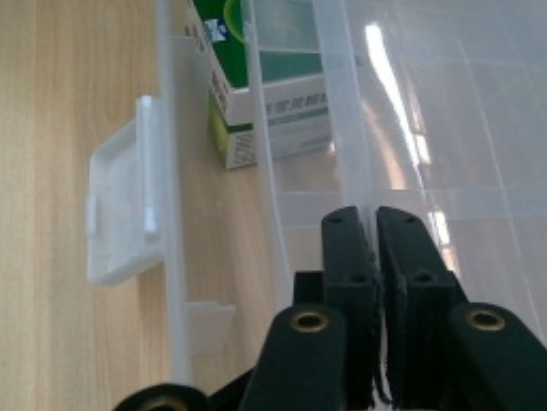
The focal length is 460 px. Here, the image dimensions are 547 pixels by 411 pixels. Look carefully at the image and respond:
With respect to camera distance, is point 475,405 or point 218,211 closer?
point 475,405

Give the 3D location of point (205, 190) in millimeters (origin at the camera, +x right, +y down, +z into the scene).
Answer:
(-41, -9, 294)

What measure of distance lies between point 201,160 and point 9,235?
0.366 ft

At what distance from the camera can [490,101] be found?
0.216 m

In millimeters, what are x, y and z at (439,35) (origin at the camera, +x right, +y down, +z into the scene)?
(83, -85, 224)

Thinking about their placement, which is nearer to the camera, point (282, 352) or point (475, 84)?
point (282, 352)

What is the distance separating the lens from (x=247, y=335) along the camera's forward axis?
0.850ft

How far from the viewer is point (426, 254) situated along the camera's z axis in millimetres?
84

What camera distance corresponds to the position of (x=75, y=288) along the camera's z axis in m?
0.258

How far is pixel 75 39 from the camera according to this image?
0.330 meters

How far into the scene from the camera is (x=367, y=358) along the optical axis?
0.252 ft

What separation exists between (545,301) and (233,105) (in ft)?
0.577

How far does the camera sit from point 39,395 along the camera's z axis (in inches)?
9.19

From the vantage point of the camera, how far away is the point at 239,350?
25.5 centimetres

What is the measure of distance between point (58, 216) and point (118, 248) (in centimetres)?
8.9

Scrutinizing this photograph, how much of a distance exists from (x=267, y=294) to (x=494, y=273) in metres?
0.130

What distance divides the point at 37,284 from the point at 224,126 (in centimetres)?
12.9

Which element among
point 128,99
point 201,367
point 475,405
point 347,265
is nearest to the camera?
point 475,405

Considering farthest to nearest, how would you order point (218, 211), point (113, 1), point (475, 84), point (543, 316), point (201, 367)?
1. point (113, 1)
2. point (218, 211)
3. point (201, 367)
4. point (475, 84)
5. point (543, 316)

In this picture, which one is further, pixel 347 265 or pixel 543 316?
pixel 543 316

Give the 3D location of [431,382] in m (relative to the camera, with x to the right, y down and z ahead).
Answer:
(0.027, 0.030, 0.075)

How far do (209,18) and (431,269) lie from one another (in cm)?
21.6

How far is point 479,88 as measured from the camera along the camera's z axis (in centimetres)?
21.7
